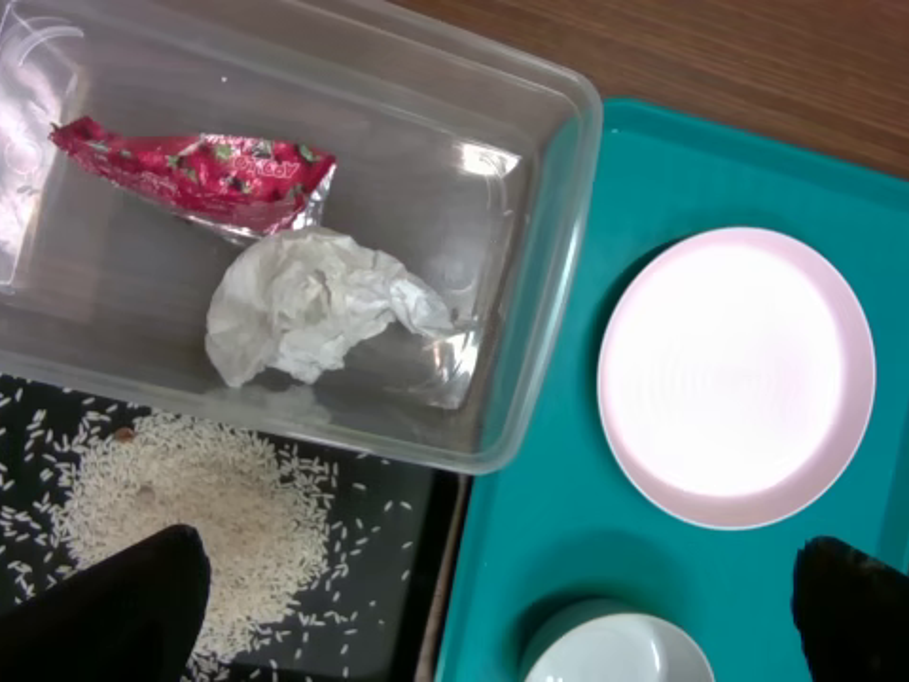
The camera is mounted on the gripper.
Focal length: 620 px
What's the minimum gripper opening that fits around the shiny red snack wrapper?
Answer:
Looks like 4.1 cm.
How far away does the shiny red snack wrapper sit from the point where this was shot?
Answer:
About 31.2 cm.
From the camera, how far is the crumpled white paper napkin?
Answer:
Estimated at 32.7 cm.
